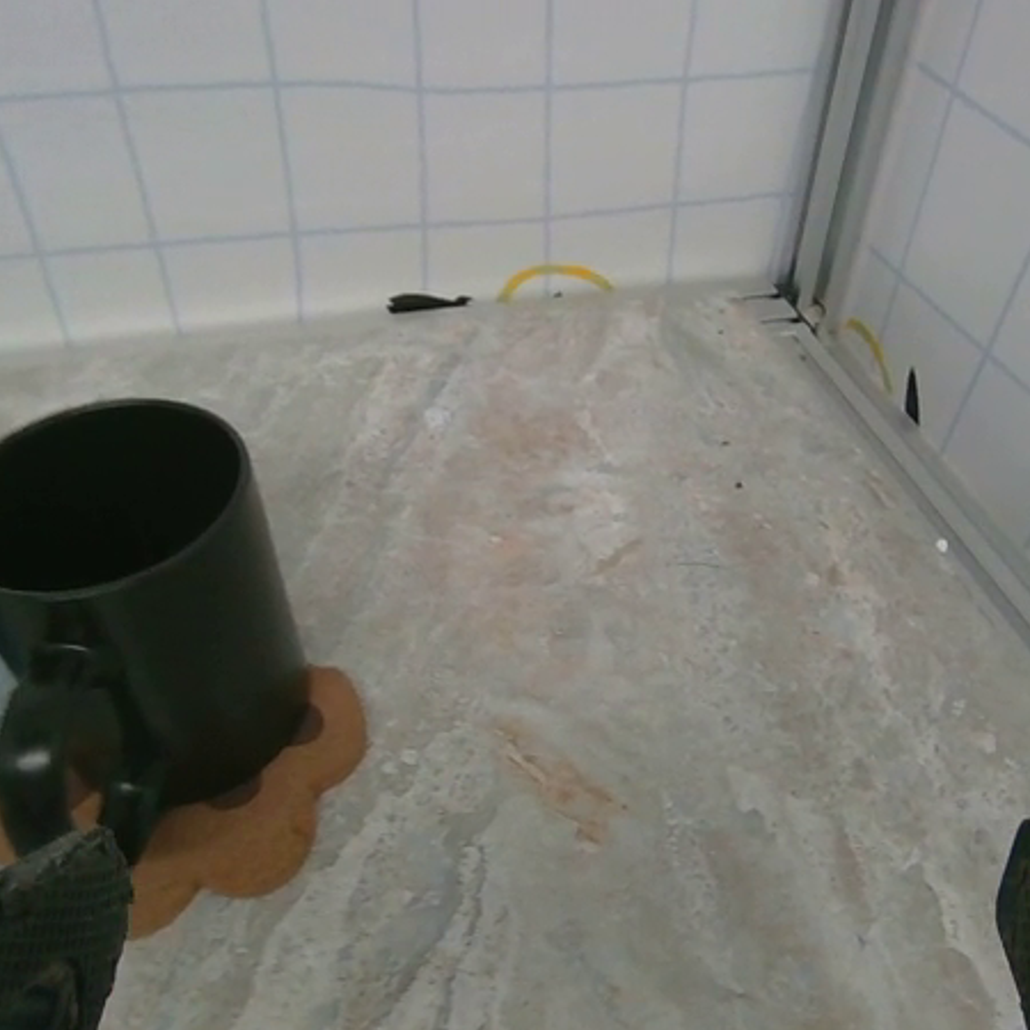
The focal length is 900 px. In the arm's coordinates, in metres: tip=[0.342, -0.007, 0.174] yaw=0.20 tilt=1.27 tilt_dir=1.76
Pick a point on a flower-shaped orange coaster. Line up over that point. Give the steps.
Flower-shaped orange coaster: at (273, 832)
Spot straight below the gripper: below the picture
Offset right in the picture ≈ -0.085 m
Offset up in the picture ≈ 0.091 m
Picture right, in the arm's axes = (cos(yaw), sin(yaw)) = (cos(0.20), sin(0.20)) = (0.980, 0.199)
Picture up, in the arm's axes = (-sin(yaw), cos(yaw)) = (-0.199, 0.980)
Move = offset right * picture right + offset up * picture up = -0.085 * (0.980, 0.199) + 0.091 * (-0.199, 0.980) = (-0.101, 0.072) m
New position = tip + move = (0.342, -0.007) + (-0.101, 0.072) = (0.241, 0.065) m
Distance to move = sqrt((-0.101)^2 + 0.072^2) = 0.124 m
Lined up already (within 0.02 m)? 0.124 >= 0.02, so no
